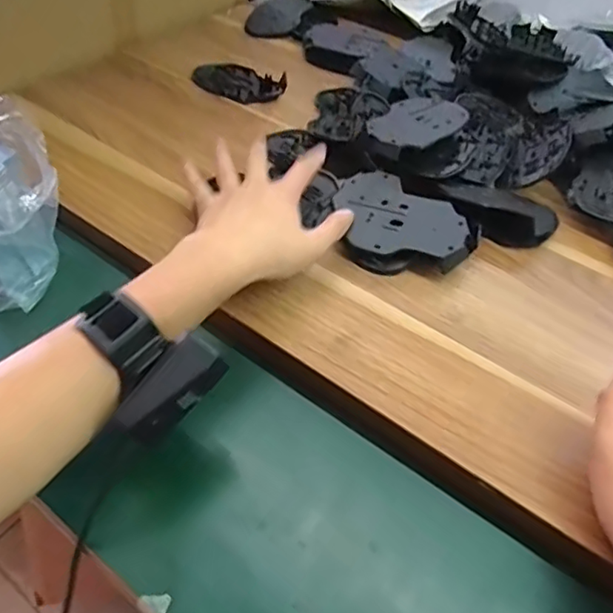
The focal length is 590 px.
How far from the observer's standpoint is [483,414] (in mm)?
407

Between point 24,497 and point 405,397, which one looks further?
point 405,397

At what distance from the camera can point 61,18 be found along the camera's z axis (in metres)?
0.735

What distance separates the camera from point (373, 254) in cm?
49.3

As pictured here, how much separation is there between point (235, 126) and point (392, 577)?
1.702 feet

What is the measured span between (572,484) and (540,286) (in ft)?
0.634

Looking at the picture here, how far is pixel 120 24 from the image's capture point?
807 mm

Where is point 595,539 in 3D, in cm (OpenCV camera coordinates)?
(16.7, 13.4, 33.9)

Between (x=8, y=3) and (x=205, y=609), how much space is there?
0.676 m

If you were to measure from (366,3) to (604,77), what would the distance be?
0.342 metres

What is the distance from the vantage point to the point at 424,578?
0.358 m

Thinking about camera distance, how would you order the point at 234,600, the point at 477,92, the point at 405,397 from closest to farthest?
the point at 234,600 < the point at 405,397 < the point at 477,92

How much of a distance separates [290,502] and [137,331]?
5.86 inches

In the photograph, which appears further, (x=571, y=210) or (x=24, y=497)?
(x=571, y=210)

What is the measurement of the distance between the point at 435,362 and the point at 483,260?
0.127 meters

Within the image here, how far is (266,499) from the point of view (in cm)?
38.6

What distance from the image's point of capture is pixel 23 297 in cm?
48.7

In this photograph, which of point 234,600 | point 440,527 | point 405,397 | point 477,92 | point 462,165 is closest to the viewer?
point 234,600

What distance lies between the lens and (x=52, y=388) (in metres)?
0.340

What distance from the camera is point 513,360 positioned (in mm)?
447

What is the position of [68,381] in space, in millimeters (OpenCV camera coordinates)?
(-139, 44, 344)

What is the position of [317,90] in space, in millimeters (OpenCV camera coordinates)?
(13, -261, 710)

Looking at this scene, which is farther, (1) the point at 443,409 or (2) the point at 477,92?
(2) the point at 477,92
